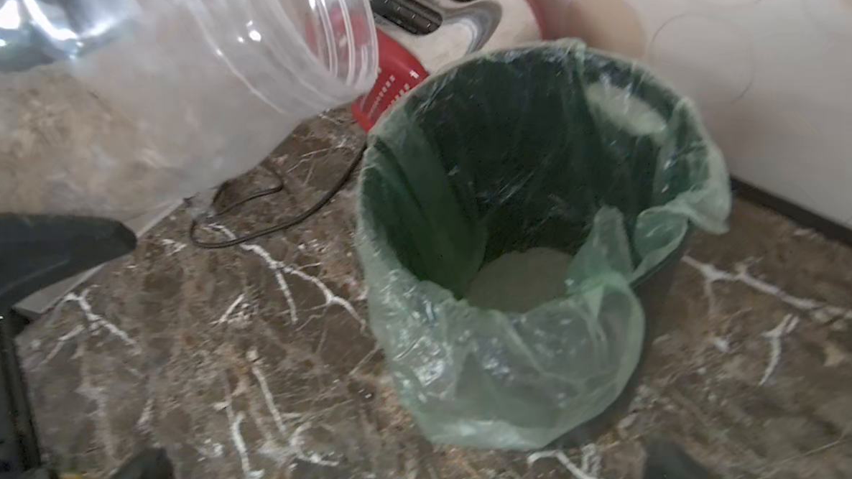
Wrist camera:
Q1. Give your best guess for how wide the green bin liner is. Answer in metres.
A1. Width-wise, the green bin liner comes in at 0.181 m.

